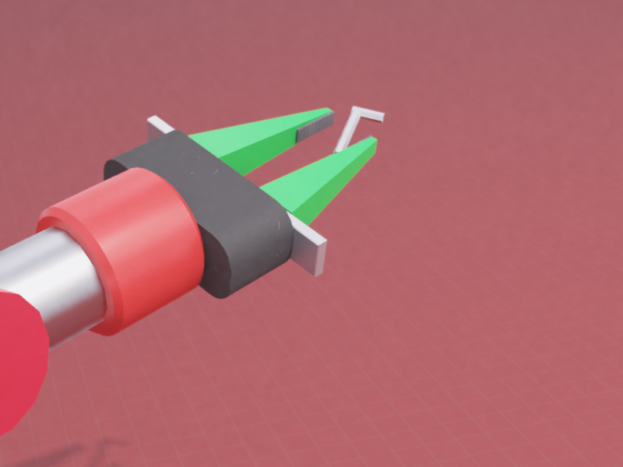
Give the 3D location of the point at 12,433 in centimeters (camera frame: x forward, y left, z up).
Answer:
(98.1, 25.8, -17.3)

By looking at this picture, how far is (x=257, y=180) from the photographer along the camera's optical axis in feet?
5.45

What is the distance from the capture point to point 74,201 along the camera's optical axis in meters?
0.50

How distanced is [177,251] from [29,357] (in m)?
0.08

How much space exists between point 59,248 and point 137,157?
0.258 ft

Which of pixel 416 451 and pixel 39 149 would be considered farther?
pixel 39 149

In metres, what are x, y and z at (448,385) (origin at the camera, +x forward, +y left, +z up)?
(1.041, -0.126, -0.139)

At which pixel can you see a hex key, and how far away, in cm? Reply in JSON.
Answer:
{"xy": [353, 123], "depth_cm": 61.7}

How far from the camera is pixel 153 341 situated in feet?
3.77

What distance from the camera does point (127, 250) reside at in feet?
1.62

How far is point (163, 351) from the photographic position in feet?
3.69

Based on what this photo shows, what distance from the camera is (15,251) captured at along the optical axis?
48.6 cm

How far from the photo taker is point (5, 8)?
132.60 inches

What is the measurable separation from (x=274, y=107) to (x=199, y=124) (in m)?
0.17

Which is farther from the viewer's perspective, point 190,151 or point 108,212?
point 190,151

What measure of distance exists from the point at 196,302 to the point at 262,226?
2.387 ft

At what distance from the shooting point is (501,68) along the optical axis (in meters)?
2.35
